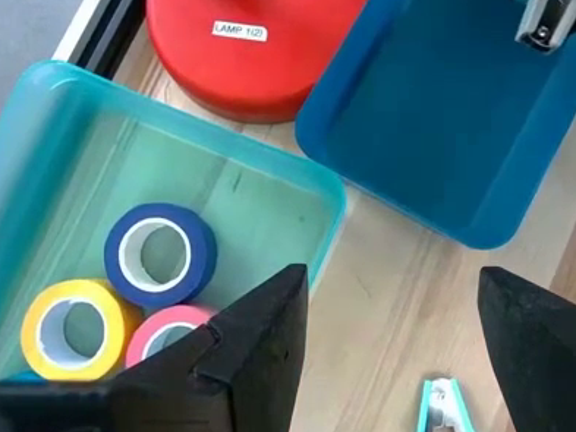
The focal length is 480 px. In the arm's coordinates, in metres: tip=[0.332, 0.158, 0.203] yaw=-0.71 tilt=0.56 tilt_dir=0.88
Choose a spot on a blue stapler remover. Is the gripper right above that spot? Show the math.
Blue stapler remover: at (443, 412)
Going straight down, the gripper lands at: (374, 310)
Gap right in the image ≈ 0.042 m
Gap up in the image ≈ -0.061 m
Image right, in the arm's axes = (cos(yaw), sin(yaw)) = (cos(-0.71), sin(-0.71)) = (0.758, -0.652)
Image up, in the arm's axes = (-sin(yaw), cos(yaw)) = (0.652, 0.758)
Move = gap right * image right + gap up * image up = 0.042 * (0.758, -0.652) + (-0.061) * (0.652, 0.758) = (-0.008, -0.074) m
New position = tip + move = (0.332, 0.158) + (-0.008, -0.074) = (0.324, 0.084) m
Length of the move = sqrt((-0.008)^2 + (-0.074)^2) = 0.074 m
Lined up (within 0.02 m)? 0.074 >= 0.02, so no
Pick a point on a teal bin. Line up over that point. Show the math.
Teal bin: at (94, 151)
Going straight down, the gripper lands at: (374, 310)
Gap right in the image ≈ -0.182 m
Gap up in the image ≈ 0.100 m
Image right, in the arm's axes = (cos(yaw), sin(yaw)) = (cos(-0.71), sin(-0.71)) = (0.758, -0.652)
Image up, in the arm's axes = (-sin(yaw), cos(yaw)) = (0.652, 0.758)
Move = gap right * image right + gap up * image up = -0.182 * (0.758, -0.652) + 0.100 * (0.652, 0.758) = (-0.073, 0.194) m
New position = tip + move = (0.332, 0.158) + (-0.073, 0.194) = (0.259, 0.352) m
Length of the move = sqrt((-0.073)^2 + 0.194^2) = 0.207 m
Lined up already (within 0.02 m)? 0.207 >= 0.02, so no
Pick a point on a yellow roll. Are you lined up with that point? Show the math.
Yellow roll: at (52, 356)
Going straight down, the gripper lands at: (374, 310)
Gap right in the image ≈ -0.189 m
Gap up in the image ≈ -0.028 m
Image right, in the arm's axes = (cos(yaw), sin(yaw)) = (cos(-0.71), sin(-0.71)) = (0.758, -0.652)
Image up, in the arm's axes = (-sin(yaw), cos(yaw)) = (0.652, 0.758)
Move = gap right * image right + gap up * image up = -0.189 * (0.758, -0.652) + (-0.028) * (0.652, 0.758) = (-0.162, 0.102) m
New position = tip + move = (0.332, 0.158) + (-0.162, 0.102) = (0.170, 0.260) m
Length of the move = sqrt((-0.162)^2 + 0.102^2) = 0.191 m
Lined up (within 0.02 m)? 0.191 >= 0.02, so no
